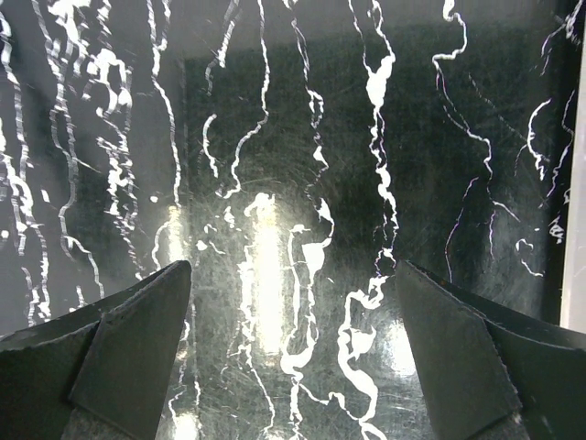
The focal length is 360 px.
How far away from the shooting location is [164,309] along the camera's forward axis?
11.9cm

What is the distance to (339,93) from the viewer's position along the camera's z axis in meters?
0.210

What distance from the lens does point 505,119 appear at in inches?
7.40

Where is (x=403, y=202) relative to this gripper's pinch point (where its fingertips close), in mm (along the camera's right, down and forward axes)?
(64, -32, 59)

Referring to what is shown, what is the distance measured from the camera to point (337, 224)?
0.221 metres

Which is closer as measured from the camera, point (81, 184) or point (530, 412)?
point (530, 412)

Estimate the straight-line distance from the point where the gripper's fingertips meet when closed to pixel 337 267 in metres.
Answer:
0.080

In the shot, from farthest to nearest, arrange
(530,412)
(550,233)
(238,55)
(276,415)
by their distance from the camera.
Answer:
(276,415) → (238,55) → (550,233) → (530,412)

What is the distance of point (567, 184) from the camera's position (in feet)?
0.604

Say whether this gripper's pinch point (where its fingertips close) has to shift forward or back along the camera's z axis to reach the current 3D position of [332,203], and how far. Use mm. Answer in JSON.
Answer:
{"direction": "forward", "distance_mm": 71}

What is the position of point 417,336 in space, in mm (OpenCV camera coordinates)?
(42, 40, 125)

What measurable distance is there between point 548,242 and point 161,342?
7.70 inches

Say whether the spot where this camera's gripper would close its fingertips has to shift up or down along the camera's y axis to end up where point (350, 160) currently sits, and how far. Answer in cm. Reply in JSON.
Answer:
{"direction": "up", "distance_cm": 5.7}

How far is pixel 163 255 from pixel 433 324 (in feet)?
0.669

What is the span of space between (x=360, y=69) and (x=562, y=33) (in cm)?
10.0

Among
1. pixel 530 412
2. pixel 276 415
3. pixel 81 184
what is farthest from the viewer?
pixel 81 184

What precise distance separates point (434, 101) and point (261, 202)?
0.118 m

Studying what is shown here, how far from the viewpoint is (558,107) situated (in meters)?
0.181

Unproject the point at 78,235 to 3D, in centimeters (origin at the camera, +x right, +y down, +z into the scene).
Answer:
(-17.1, 0.9, 27.9)

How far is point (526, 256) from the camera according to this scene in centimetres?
19.4

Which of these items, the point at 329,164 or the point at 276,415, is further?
the point at 276,415

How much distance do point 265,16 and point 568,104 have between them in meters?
0.173

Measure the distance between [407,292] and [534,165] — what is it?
0.114 meters

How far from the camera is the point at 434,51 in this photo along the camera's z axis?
0.193 meters

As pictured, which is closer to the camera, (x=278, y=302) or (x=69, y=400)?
(x=69, y=400)

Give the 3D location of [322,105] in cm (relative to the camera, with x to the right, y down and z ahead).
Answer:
(1.6, -7.0, 21.3)

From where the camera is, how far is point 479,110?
0.191m
